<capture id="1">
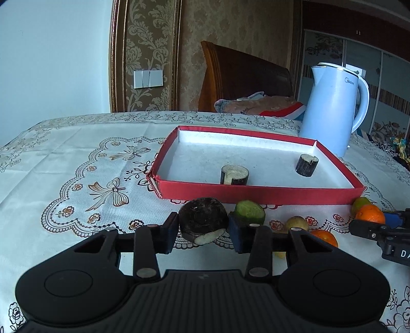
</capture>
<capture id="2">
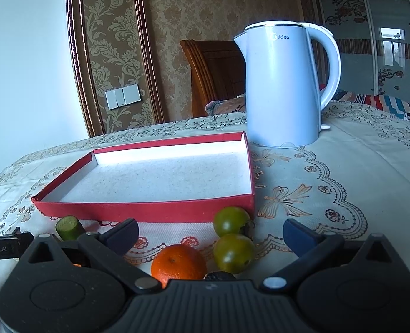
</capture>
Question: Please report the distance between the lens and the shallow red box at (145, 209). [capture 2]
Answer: The shallow red box at (145, 209) sits about 0.22 m away.

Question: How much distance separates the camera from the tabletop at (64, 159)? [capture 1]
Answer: About 0.30 m from the camera.

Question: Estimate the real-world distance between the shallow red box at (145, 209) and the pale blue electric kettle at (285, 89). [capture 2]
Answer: Best guess: 0.29 m.

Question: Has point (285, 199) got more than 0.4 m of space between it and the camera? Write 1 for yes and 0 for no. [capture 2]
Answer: 0

